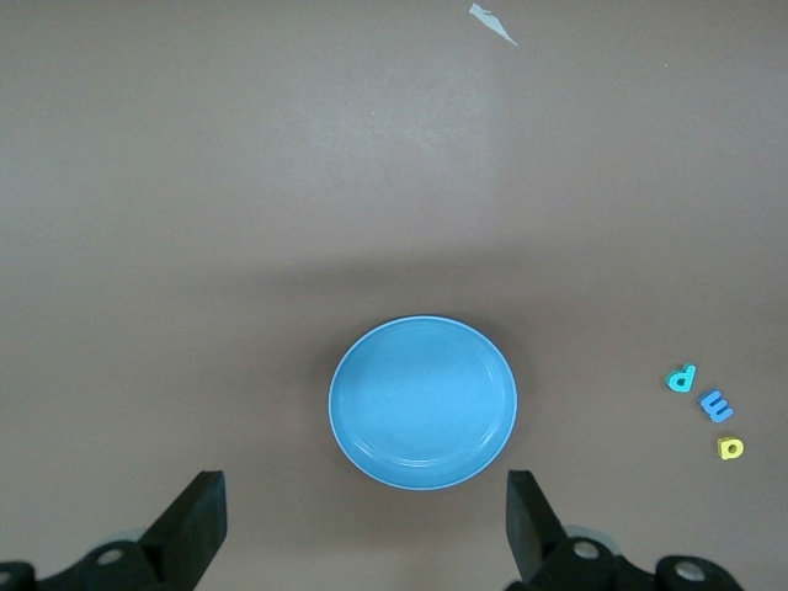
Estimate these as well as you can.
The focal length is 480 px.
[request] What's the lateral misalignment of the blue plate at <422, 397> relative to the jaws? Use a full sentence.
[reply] The left/right displacement of the blue plate at <422, 397> relative to the tool tip is 3.7 cm right.
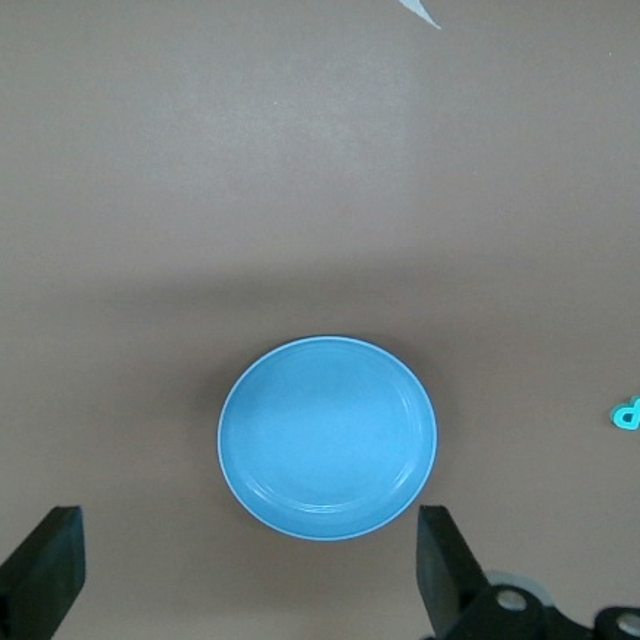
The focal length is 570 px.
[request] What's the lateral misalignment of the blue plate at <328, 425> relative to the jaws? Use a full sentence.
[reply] The left/right displacement of the blue plate at <328, 425> relative to the tool tip is 4.7 cm right.
